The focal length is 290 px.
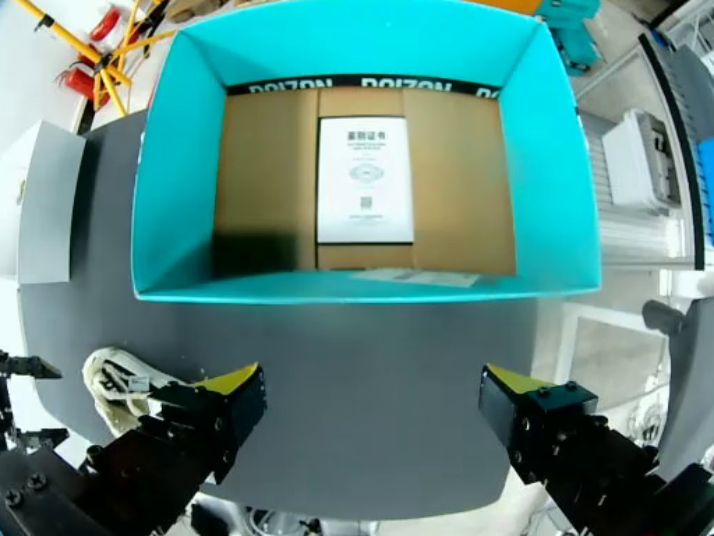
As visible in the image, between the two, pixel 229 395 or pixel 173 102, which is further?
pixel 173 102

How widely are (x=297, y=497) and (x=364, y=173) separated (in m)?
0.489

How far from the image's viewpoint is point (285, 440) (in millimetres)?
356

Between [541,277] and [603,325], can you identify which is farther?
[603,325]

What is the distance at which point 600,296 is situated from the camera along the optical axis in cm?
95.6

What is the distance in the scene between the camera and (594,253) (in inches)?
7.42

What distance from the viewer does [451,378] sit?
345 millimetres

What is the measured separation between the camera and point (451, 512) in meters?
0.350

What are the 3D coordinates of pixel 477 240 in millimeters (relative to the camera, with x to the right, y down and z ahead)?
(146, -33, 336)

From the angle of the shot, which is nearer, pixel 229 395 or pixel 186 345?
pixel 229 395

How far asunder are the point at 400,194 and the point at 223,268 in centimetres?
23.9

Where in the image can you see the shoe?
[115,374]

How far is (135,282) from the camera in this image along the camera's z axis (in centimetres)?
20.1

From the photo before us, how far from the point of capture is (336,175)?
0.348 meters

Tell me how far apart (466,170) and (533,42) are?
0.190 metres

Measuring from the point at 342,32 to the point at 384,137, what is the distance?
0.144m

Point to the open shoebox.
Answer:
[360, 282]

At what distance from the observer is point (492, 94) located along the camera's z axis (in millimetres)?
320

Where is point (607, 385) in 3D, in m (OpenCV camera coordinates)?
(1.206, 0.582, 0.960)
